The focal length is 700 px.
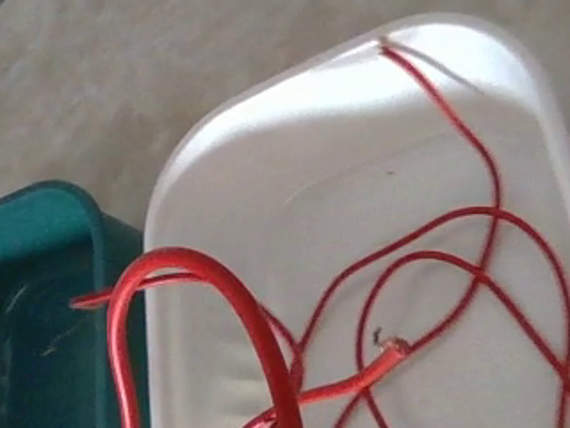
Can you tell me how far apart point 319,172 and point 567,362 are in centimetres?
13.1

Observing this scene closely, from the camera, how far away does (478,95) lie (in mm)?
267

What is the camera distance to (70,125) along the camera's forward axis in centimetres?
44.4

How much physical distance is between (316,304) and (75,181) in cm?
19.5

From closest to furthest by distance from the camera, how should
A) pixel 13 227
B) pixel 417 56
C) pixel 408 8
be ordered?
pixel 417 56, pixel 408 8, pixel 13 227

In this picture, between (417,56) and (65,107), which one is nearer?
(417,56)

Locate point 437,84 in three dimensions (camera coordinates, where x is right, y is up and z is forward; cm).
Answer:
(5.7, 4.8, 26.2)

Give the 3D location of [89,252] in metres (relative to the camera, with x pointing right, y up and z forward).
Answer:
(-0.106, -0.021, 0.383)

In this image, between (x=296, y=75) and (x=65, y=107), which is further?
(x=65, y=107)

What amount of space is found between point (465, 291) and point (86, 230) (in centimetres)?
19.8

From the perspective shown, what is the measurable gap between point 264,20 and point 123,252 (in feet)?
0.486

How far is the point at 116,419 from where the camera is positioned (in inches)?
10.67

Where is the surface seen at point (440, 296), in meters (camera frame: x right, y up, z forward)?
(0.061, -0.033, 0.274)

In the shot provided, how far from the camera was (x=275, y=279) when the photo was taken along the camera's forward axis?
12.51 inches

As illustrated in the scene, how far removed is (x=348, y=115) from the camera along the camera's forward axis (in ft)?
0.928

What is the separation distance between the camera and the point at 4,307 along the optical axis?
1.351 ft

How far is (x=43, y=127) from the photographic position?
0.459 meters

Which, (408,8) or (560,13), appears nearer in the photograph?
(560,13)

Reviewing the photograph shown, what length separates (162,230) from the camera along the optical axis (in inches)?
11.20

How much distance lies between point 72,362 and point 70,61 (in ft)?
0.660

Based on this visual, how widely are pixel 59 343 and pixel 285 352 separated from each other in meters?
0.150

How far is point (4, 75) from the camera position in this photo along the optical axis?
503 mm

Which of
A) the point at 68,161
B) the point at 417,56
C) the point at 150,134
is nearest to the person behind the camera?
the point at 417,56
